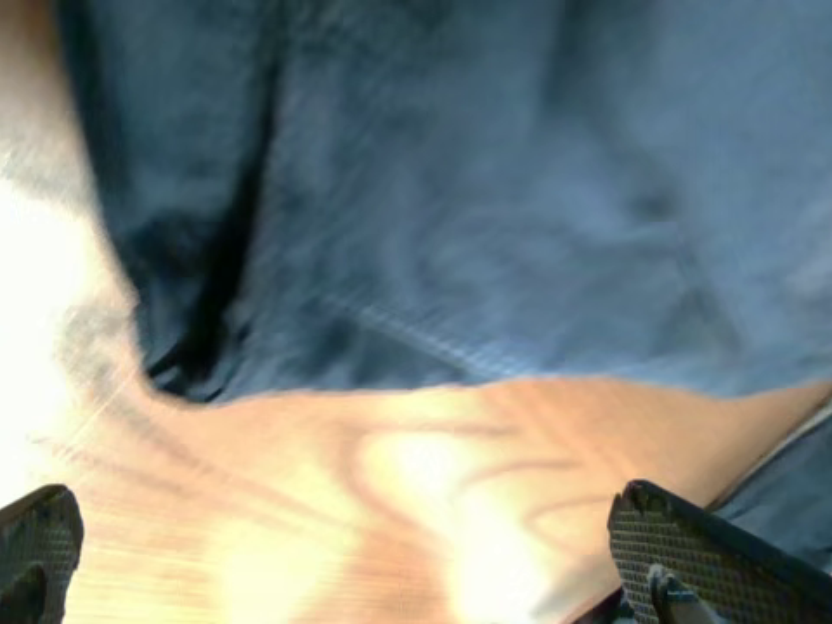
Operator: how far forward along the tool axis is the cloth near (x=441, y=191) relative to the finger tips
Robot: 0.094 meters
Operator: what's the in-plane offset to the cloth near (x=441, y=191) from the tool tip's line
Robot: Right by 0.028 meters, up by 0.031 meters
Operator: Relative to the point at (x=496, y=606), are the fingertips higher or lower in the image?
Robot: Higher
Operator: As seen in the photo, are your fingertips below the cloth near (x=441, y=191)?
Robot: Yes
